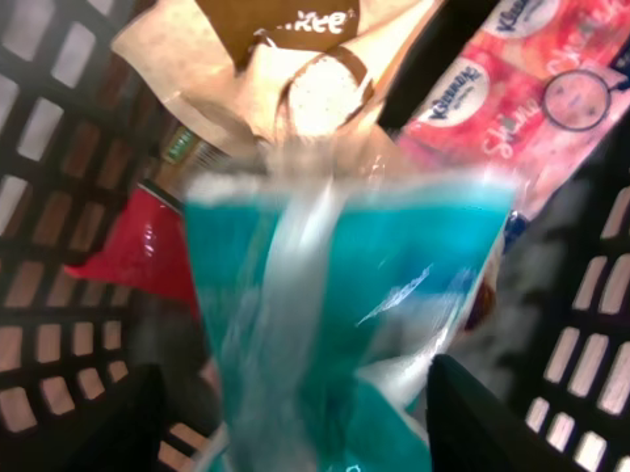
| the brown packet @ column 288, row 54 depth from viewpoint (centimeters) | 19.3 |
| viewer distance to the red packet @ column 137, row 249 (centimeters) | 21.9 |
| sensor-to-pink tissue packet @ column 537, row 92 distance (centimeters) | 19.5 |
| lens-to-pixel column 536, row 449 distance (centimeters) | 6.0 |
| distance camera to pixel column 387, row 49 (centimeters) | 18.6 |
